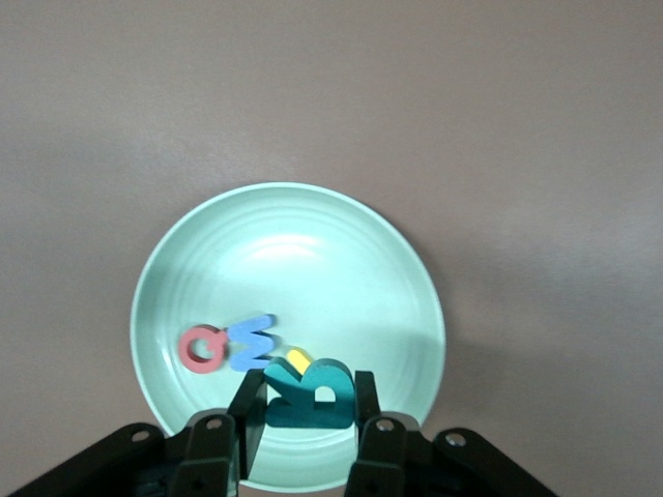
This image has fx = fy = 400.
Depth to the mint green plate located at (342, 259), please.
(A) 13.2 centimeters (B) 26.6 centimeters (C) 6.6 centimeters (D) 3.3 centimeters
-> B
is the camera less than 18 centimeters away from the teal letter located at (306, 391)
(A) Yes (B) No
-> A
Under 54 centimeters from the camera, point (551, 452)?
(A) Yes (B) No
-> A
